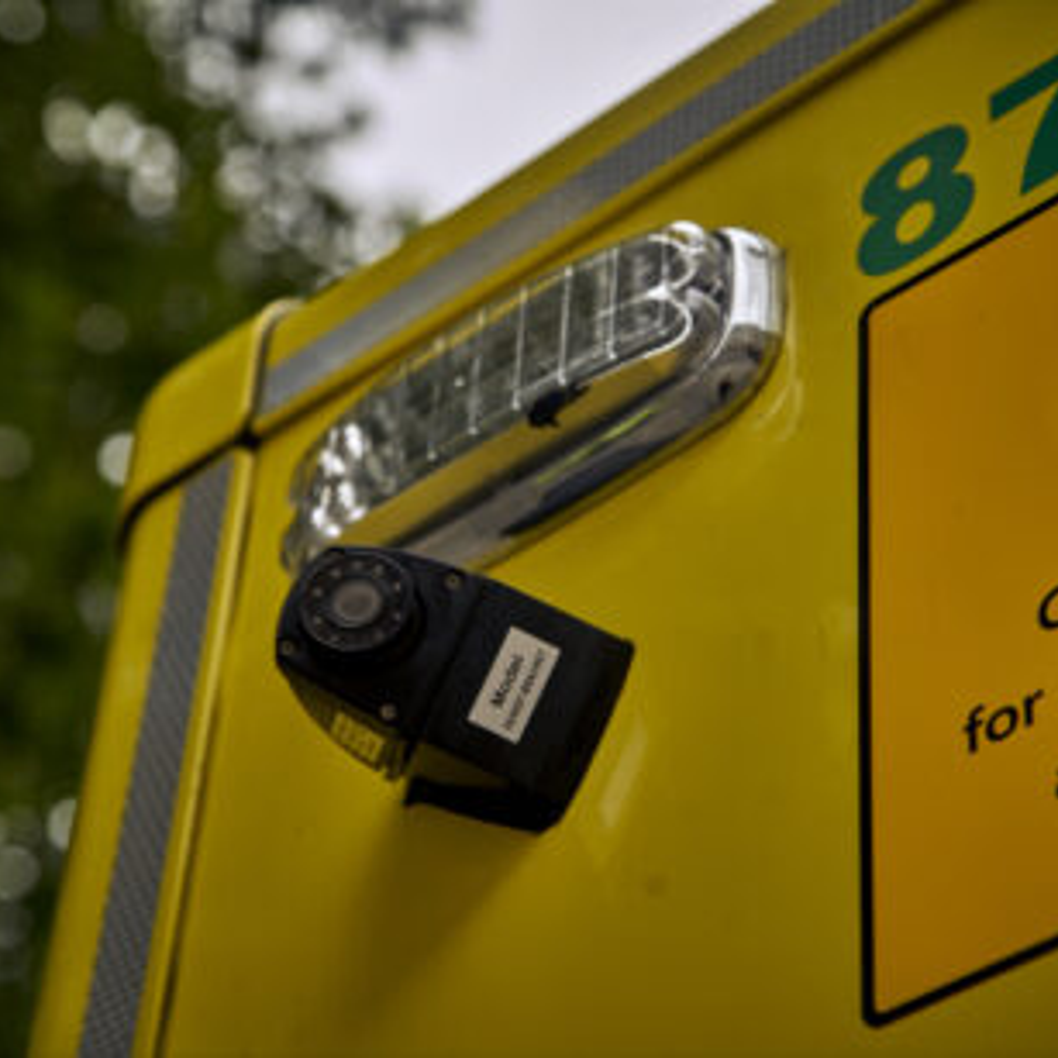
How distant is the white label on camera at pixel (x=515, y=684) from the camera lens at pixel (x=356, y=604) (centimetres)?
The distance separating the camera lens at pixel (x=356, y=604) and the white label on camera at pixel (x=515, y=684) is roughly 6.3 centimetres.

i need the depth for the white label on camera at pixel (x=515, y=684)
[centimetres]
The white label on camera at pixel (x=515, y=684) is at a depth of 106.7 centimetres.

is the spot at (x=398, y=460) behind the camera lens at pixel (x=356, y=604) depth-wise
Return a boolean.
true

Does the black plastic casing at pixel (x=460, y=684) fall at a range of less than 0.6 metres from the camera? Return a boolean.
false

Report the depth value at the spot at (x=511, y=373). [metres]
Relative to the camera, the spot at (x=511, y=373) sits at a depth of 1.217 metres.

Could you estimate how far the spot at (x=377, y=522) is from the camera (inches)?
The spot at (x=377, y=522) appears at a camera distance of 48.8 inches.

